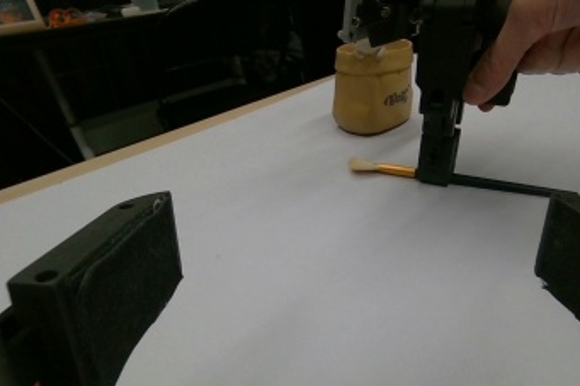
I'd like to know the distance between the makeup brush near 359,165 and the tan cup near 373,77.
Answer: Going straight from the makeup brush near 359,165 to the tan cup near 373,77 covers 9.3 centimetres.
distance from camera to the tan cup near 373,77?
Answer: The camera is separated from the tan cup near 373,77 by 34.4 centimetres.
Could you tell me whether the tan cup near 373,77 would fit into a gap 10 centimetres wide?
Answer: yes
